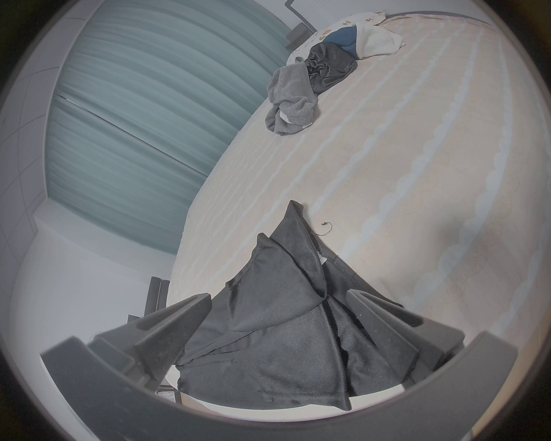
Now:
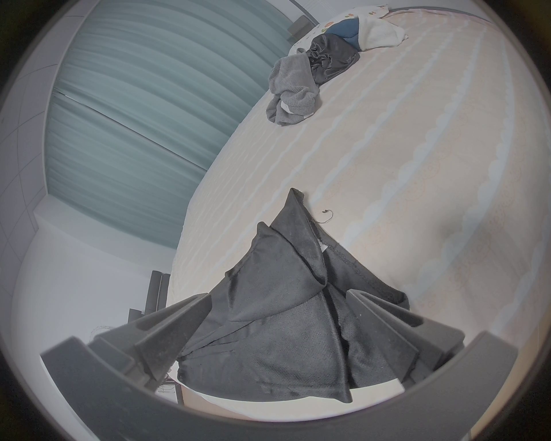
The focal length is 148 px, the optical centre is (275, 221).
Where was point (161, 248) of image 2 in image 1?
[160, 254]
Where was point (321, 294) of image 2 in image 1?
[321, 306]
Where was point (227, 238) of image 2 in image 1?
[227, 247]
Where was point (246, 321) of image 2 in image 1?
[247, 331]
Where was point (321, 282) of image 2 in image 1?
[321, 295]
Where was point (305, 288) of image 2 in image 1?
[305, 300]
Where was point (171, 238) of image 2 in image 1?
[171, 244]
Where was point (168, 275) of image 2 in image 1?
[167, 281]
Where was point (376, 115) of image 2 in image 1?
[375, 126]
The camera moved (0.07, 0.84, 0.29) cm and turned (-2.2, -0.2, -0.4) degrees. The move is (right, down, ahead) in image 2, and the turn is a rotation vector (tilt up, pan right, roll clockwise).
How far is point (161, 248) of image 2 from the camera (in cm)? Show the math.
In image 1: (160, 254)
Lens distortion: too large to triangulate
Estimated depth ≈ 206.0 cm
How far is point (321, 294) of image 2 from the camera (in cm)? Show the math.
In image 1: (321, 306)
Lens distortion: too large to triangulate
Estimated depth ≈ 13.0 cm
